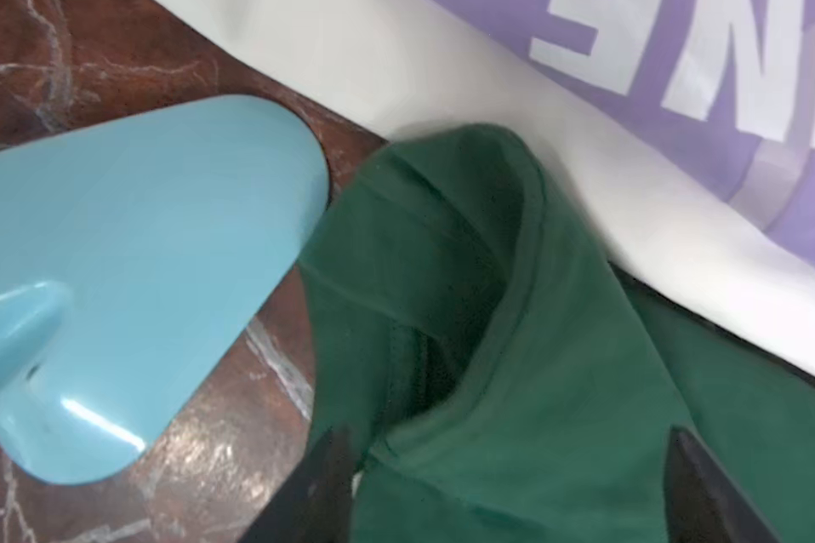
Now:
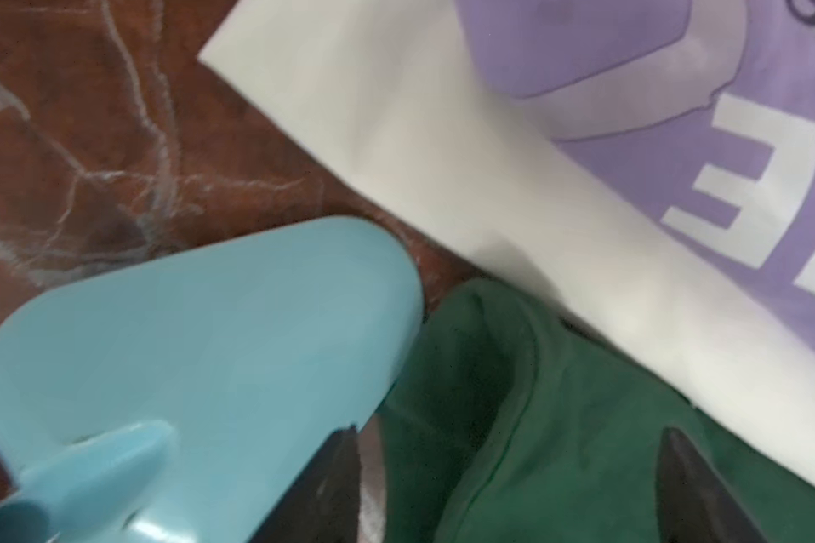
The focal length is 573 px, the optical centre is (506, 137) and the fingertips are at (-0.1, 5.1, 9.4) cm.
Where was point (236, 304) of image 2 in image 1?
[129, 176]
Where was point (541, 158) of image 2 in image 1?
[417, 13]
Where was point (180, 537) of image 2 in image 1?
[86, 393]
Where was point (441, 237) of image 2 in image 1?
[337, 110]
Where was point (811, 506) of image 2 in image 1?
[727, 359]
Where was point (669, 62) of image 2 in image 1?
out of view
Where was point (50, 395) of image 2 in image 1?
out of view
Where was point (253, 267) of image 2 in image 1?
[146, 143]
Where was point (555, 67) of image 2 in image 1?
out of view
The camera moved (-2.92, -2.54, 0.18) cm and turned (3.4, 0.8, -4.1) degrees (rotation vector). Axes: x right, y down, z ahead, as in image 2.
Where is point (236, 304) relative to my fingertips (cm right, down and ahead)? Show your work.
Same point in image 1: (129, 176)
Lens distortion: small
Corrected for the turn = (129, 176) rotated by (-3.4, -0.8, 4.1) degrees = (113, 183)
Parallax in x = 113 − 236 = -123 px
Pixels from centre = 113 − 506 = -393 px
Depth = (focal length × move right − pixels from centre × move ahead) / parallax = (573 × (-2.92) − (-393) × 0.18) / (-123) = (-1673.16 − (-70.74)) / (-123) = -1602.42 / (-123) = 13.0 cm
Right of the camera ≈ -6.1 cm
Down from the camera ≈ 3.5 cm
Offset = (right, down, depth) − fingertips = (-6.1, 3.5, 13.0) − (-0.1, 5.1, 9.4) = (-6.0, -1.6, 3.6) cm
Is that point where the fingertips would close? no
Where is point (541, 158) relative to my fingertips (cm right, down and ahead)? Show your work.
Same point in image 1: (417, 13)
Lens distortion: small
Corrected for the turn = (417, 13) rotated by (-3.4, -0.8, 4.1) degrees = (418, 42)
Parallax in x = 418 − 541 = -123 px
Pixels from centre = 418 − 506 = -88 px
Depth = (focal length × move right − pixels from centre × move ahead) / parallax = (573 × (-2.92) − (-88) × 0.18) / (-123) = (-1673.16 − (-15.84)) / (-123) = -1657.32 / (-123) = 13.5 cm
Right of the camera = (x − centre x) × depth / focal length = (541 − 506) × 13.5 / 573 = 0.8 cm
Down from the camera = (y − centre y) × depth / focal length = (158 − 137) × 13.5 / 573 = 0.5 cm
Offset = (right, down, depth) − fingertips = (0.8, 0.5, 13.5) − (-0.1, 5.1, 9.4) = (0.9, -4.6, 4.1) cm
Is that point where the fingertips would close? no
